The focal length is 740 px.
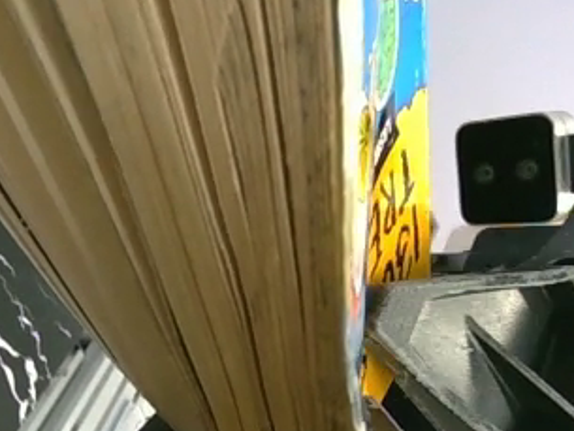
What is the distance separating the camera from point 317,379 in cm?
8.7

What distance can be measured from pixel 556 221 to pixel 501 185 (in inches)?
0.99

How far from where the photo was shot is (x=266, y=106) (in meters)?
0.074

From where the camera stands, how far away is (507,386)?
18.9 cm

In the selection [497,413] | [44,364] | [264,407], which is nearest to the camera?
[264,407]

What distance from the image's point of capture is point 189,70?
0.242 ft

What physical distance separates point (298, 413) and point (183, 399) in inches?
0.60

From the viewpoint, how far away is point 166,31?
72mm

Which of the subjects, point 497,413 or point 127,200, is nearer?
point 127,200

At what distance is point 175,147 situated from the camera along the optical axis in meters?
0.077

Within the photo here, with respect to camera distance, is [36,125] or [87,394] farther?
[87,394]

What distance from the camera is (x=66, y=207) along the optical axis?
0.082 m

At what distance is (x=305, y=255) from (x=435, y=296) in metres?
0.092

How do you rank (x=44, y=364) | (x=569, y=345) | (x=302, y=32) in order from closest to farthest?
(x=302, y=32)
(x=569, y=345)
(x=44, y=364)

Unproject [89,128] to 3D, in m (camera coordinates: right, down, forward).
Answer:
(-0.020, -0.009, 0.077)

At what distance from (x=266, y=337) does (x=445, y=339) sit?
0.092 meters

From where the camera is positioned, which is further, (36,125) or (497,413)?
(497,413)

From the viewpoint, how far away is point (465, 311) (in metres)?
0.177

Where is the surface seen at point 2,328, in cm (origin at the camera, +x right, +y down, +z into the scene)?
(-23.1, 9.2, 59.0)

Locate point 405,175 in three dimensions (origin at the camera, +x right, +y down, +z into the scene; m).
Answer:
(0.027, -0.009, 0.171)

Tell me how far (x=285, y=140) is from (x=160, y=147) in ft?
0.043

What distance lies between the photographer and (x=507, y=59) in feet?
1.762

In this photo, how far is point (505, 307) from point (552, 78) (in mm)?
387
